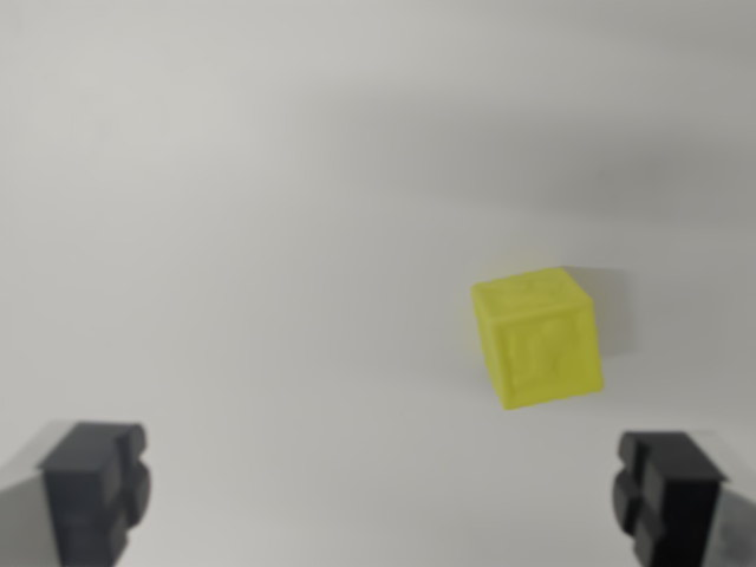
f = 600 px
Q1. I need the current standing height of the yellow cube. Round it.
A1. About 2 in.

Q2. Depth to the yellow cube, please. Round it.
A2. About 12 in.

